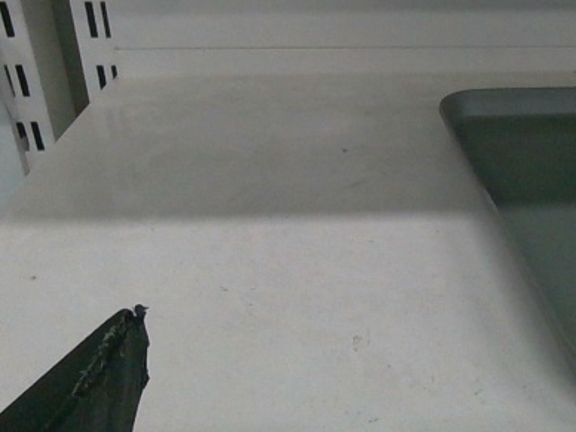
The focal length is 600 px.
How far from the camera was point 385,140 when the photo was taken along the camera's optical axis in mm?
370

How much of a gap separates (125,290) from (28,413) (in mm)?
182

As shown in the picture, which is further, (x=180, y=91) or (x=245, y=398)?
(x=180, y=91)

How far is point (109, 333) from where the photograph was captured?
0.091 m

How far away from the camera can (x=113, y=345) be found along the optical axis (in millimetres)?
89

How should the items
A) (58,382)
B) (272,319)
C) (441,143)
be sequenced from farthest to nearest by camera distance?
1. (441,143)
2. (272,319)
3. (58,382)

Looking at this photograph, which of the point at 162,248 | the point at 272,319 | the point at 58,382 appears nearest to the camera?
the point at 58,382

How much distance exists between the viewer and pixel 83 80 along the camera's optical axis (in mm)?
513

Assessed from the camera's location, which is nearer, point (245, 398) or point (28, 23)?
point (245, 398)

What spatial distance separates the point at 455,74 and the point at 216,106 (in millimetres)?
193

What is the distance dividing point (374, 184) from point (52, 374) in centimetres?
25.4

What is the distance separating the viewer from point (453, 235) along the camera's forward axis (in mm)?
277

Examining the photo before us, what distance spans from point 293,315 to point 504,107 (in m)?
0.227

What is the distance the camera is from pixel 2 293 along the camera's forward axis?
25.9 cm

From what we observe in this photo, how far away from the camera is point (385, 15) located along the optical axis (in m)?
0.458

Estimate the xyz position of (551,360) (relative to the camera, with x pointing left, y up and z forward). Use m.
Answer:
(-0.093, -0.051, 0.208)

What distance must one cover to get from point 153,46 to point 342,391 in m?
0.354

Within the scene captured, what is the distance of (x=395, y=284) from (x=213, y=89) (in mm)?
263

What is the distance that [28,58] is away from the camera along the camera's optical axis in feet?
1.580

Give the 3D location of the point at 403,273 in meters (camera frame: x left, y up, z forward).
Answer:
(-0.049, -0.025, 0.255)

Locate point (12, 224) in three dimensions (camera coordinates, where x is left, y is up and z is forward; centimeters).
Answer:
(13.5, -0.4, 30.4)

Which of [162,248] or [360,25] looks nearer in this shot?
[162,248]

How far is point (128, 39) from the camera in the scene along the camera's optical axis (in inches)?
18.50
